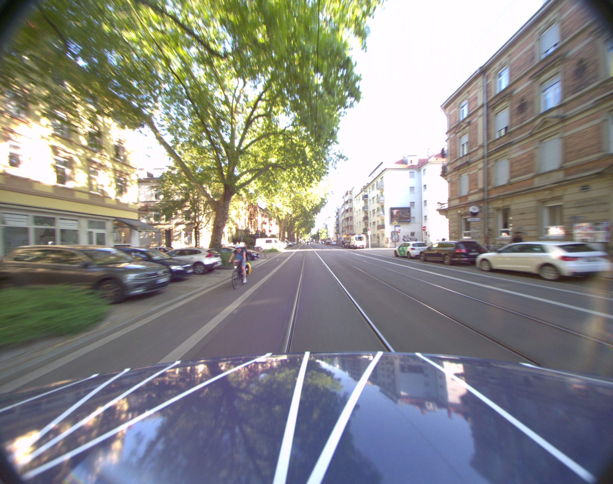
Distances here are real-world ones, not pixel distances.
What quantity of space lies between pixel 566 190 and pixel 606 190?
1707 millimetres

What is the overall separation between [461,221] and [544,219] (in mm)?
6926

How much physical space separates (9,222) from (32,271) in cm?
1197

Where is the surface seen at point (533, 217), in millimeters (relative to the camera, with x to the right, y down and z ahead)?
(14792, -1788, 14107)

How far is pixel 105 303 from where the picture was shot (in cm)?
597

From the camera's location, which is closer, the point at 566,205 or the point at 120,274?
the point at 120,274

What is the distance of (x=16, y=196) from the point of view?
12777mm

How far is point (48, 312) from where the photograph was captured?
3.98m

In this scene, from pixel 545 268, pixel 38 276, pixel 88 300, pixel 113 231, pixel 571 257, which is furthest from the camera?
pixel 113 231

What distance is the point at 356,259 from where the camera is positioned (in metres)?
18.4

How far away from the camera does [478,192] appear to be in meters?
18.2

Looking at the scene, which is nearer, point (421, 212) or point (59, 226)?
point (59, 226)

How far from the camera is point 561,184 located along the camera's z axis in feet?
40.5

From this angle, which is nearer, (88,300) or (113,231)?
(88,300)

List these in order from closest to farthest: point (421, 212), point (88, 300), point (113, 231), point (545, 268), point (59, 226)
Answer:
point (88, 300)
point (545, 268)
point (59, 226)
point (113, 231)
point (421, 212)

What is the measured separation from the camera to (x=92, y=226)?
56.9ft

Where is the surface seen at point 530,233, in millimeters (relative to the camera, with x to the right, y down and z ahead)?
(14802, -736, 14279)

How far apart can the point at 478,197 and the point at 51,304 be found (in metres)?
24.7

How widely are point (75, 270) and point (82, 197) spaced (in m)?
15.9

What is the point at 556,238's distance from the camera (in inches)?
507

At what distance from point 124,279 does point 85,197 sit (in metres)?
16.9

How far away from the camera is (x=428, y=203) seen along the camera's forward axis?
36.7 m

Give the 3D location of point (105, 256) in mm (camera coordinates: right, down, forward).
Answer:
(-6369, 377, 6781)
